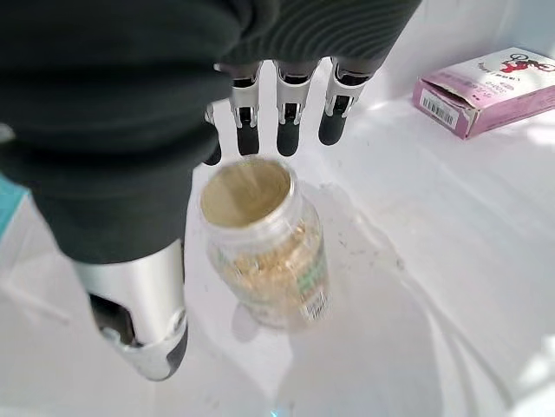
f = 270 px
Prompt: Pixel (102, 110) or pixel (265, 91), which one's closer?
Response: pixel (102, 110)

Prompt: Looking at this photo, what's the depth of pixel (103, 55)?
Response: 3.7 centimetres

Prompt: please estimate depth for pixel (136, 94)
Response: 4.1 centimetres

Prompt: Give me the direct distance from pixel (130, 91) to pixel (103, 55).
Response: 0.5 centimetres

